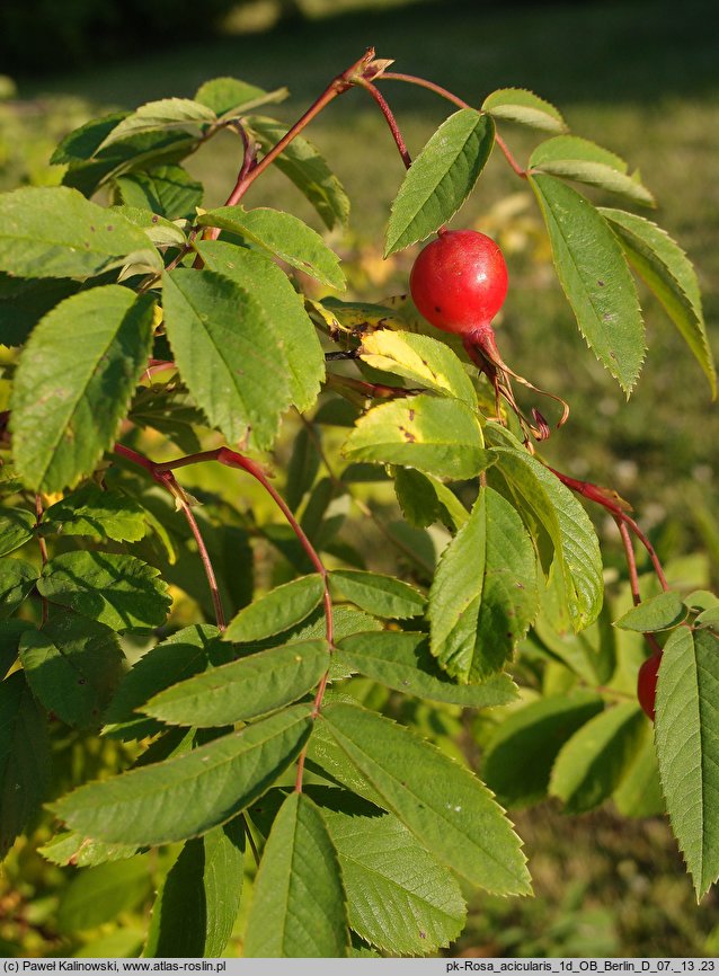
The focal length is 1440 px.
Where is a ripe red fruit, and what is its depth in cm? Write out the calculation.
Location: (460, 282)
Edges: (459, 334), (461, 230)
Apparent size = √((461 − 459)² + (334 − 230)²) = 104 px
True size ≈ 1.5 cm
Distance from the camera = focal length × true size / apparent size = 1440 × 1.5 / 104 = 20.8 cm
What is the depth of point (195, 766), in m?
0.170
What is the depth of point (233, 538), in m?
0.264
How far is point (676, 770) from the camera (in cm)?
18.8
